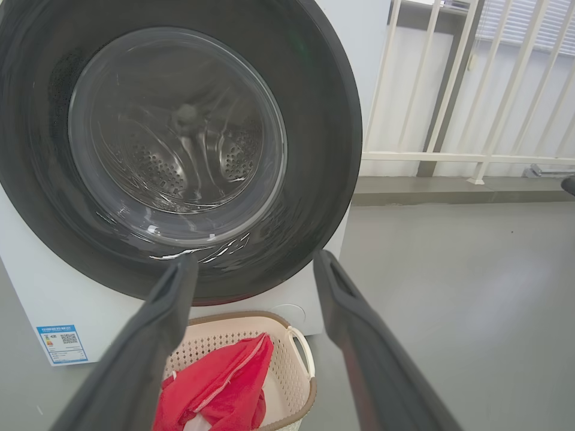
[request] How far does the camera sit from the white railing near (480, 90)? Give it in feet. Spell it out.
[reply] five feet
[request] The spot at (287, 355) or the spot at (571, 66), which one's closer?
[reply] the spot at (287, 355)
[request] Could you tell me how far apart the spot at (469, 120) and the spot at (327, 373) really are? Give it in feet. Spell it out.
[reply] six feet
[request] Please compute the straight-line distance between the white railing near (480, 90) and the spot at (287, 355). Give it in feet. Spell it out.
[reply] six feet
[request] What depth would a depth sensor at the camera report for the spot at (469, 120)? Give it in feet. Spell it out.
[reply] six feet
